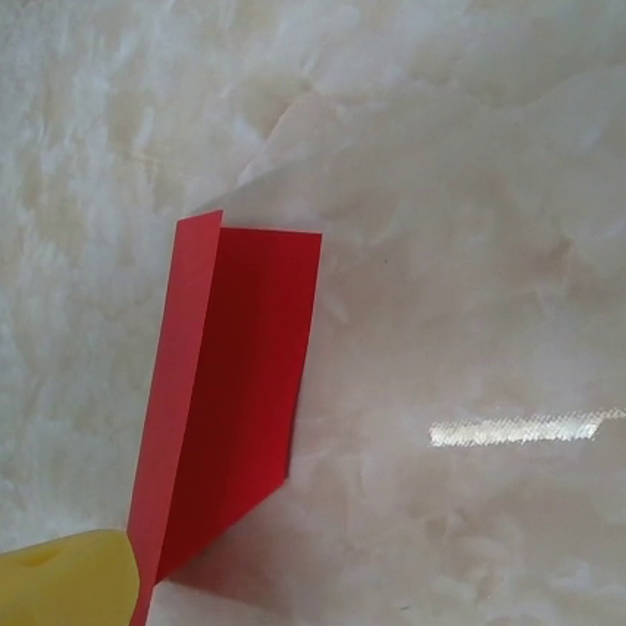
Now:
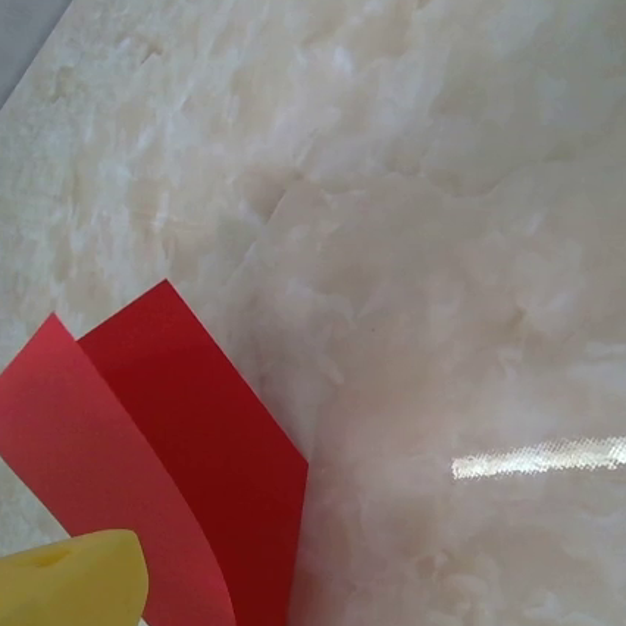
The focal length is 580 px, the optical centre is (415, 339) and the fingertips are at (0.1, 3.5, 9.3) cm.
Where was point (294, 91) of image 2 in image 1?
out of view
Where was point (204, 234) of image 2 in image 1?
[193, 154]
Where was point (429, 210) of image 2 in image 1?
[461, 124]
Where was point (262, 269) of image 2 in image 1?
[258, 193]
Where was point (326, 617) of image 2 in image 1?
[318, 580]
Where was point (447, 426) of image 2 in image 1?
[470, 372]
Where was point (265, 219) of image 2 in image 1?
[264, 136]
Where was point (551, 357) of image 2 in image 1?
[601, 294]
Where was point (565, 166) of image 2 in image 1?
out of view
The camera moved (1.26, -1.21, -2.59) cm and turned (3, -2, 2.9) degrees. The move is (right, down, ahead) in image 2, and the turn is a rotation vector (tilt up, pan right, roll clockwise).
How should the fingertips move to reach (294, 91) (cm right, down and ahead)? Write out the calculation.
Match in image 1: out of view, so can't triangulate
Depth by eye ≈ 26.3 cm
Right of the camera = (x − centre x) × depth ÷ focal length = (294 − 415) × 26.3 ÷ 580 = -5.5 cm
Down from the camera = (y − centre y) × depth ÷ focal length = (91 − 339) × 26.3 ÷ 580 = -11.2 cm
Offset = (right, down, depth) − fingertips = (-5.5, -11.2, 26.3) − (0.1, 3.5, 9.3) = (-5.6, -14.7, 17.0) cm
Between the fingers? no
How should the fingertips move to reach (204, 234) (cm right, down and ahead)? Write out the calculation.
Match in image 1: (193, 154)
Lens distortion: small
Without the rotation = (193, 154) rotated by (-3, 2, -2.9) degrees = (211, 200)
Disparity in y = 200 − 234 = -34 px
Pixels from centre = 200 − 339 = -139 px
Depth = (focal length × move down − pixels from centre × move ahead) ÷ disparity = (580 × (-1.21) − (-139) × (-2.59)) ÷ (-34) = (-701.8 − 360.01) ÷ (-34) = -1061.81 ÷ (-34) = 31.2 cm
Right of the camera = (x − centre x) × depth ÷ focal length = (204 − 415) × 31.2 ÷ 580 = -11.4 cm
Down from the camera = (y − centre y) × depth ÷ focal length = (234 − 339) × 31.2 ÷ 580 = -5.6 cm
Offset = (right, down, depth) − fingertips = (-11.4, -5.6, 31.2) − (0.1, 3.5, 9.3) = (-11.5, -9.1, 21.9) cm
Between the fingers? no
